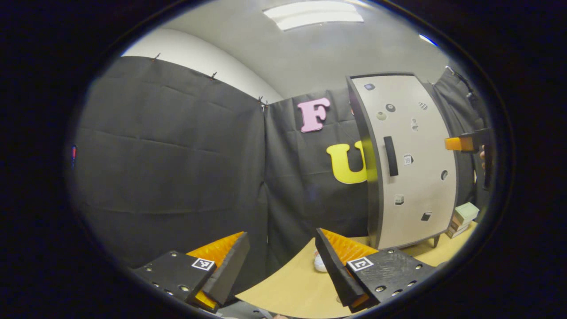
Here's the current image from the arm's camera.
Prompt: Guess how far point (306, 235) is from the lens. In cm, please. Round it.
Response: About 105 cm.

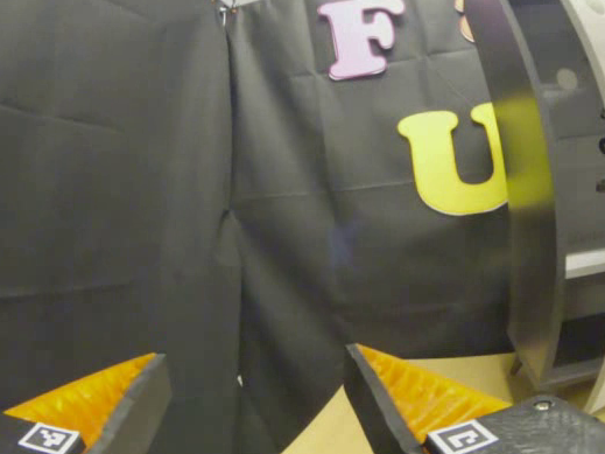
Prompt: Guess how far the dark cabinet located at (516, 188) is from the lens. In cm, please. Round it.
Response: About 72 cm.

